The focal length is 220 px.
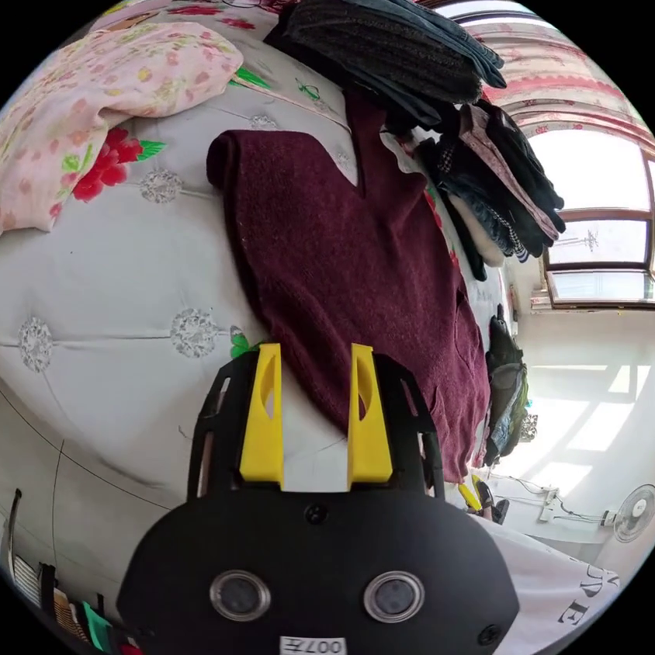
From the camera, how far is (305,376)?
0.684 feet

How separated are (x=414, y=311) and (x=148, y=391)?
36.7 cm

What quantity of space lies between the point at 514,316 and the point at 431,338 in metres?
2.816

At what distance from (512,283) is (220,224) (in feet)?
9.818

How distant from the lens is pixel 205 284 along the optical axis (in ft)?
0.543

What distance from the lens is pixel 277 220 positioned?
19.9cm

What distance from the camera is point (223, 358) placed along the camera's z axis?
0.563 ft

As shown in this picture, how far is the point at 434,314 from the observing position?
15.56 inches

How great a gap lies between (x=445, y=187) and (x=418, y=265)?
1.225 feet

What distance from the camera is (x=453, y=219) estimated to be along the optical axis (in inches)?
23.87

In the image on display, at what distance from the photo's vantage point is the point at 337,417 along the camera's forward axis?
22.8cm

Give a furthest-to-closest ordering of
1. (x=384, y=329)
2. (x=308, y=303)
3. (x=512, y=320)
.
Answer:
(x=512, y=320), (x=384, y=329), (x=308, y=303)

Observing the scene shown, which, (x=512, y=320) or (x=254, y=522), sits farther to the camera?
(x=512, y=320)

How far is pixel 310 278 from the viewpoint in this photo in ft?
0.744

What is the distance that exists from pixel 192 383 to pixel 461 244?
2.713ft

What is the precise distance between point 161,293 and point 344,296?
189 mm

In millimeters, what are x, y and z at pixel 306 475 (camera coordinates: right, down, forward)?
(-23, 165, 210)

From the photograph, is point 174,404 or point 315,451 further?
point 315,451

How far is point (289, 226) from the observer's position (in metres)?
0.208

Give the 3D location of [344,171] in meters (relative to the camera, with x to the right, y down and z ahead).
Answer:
(0.028, -0.239, 0.288)

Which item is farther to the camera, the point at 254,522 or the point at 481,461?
the point at 481,461

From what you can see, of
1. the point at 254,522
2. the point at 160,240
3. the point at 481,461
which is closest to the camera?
the point at 254,522

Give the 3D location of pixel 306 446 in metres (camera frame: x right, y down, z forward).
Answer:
(-0.022, 0.129, 0.215)
